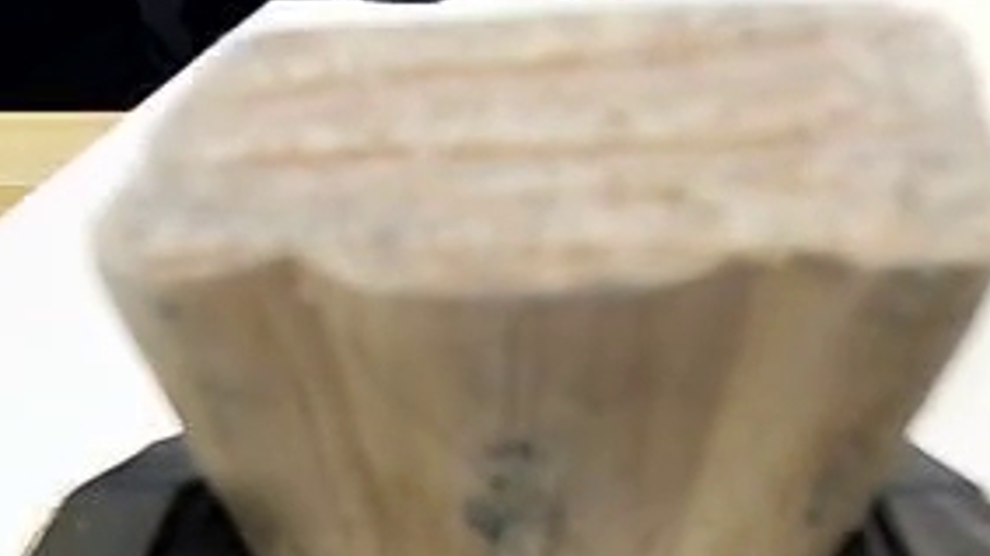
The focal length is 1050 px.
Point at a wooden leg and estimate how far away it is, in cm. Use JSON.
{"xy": [547, 323], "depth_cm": 5.8}
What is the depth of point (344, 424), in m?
0.065
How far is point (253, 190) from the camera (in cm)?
6.1
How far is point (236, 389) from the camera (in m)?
0.065
